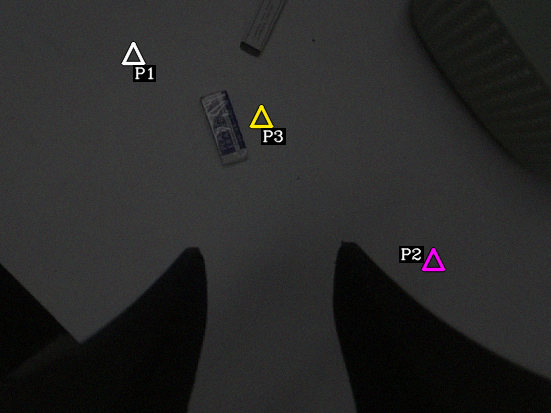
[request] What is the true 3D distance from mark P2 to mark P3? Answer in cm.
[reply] 17.0 cm
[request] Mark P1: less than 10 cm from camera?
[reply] No
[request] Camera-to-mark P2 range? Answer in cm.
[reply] 32.5 cm
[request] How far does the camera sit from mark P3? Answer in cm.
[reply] 30.5 cm
